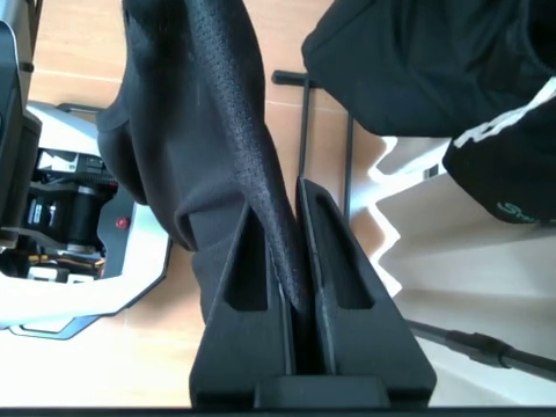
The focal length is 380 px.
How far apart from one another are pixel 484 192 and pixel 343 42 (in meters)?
0.34

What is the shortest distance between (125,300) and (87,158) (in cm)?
37.4

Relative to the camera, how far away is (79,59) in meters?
1.16

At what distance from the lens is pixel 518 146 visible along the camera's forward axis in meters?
0.47

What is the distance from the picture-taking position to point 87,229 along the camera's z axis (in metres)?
0.93

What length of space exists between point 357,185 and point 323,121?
0.781 feet

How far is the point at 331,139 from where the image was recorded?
1224 mm

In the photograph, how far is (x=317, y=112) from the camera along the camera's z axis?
48.23 inches

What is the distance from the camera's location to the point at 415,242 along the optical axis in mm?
1069

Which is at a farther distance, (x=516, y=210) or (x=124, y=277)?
(x=124, y=277)

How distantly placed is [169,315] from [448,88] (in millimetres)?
976

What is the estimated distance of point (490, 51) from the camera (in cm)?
41.8

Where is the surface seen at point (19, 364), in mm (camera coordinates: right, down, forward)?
(-763, 460, 1049)

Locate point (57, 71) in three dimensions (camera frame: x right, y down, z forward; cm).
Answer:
(-70.5, -43.9, 114.7)

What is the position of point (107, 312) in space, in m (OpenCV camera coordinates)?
(-0.426, 0.258, 0.905)

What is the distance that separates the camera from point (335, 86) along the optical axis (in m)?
0.69

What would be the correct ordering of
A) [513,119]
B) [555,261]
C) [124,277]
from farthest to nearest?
[124,277] → [555,261] → [513,119]

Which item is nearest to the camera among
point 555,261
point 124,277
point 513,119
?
point 513,119

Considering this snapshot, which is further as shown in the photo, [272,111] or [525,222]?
[272,111]

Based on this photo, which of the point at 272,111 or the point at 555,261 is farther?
the point at 272,111

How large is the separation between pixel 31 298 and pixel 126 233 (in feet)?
0.90

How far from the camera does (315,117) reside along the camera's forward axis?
122.3cm

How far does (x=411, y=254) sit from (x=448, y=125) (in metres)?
0.59
